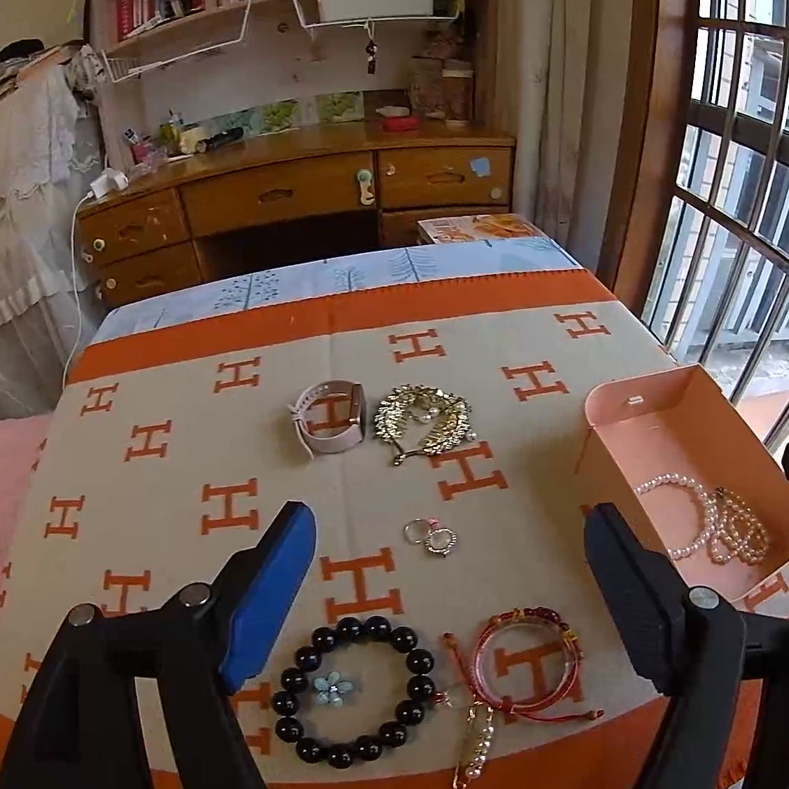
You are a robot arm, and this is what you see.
Against the pink watch, in depth from the camera, the gold pin is closer.
In terms of distance from the viewer, the gold pin is, compared with the pink tray at [616, 413], closer.
The depth of the gold leaf brooch relative to the gold pin, from the camera's perspective: farther.
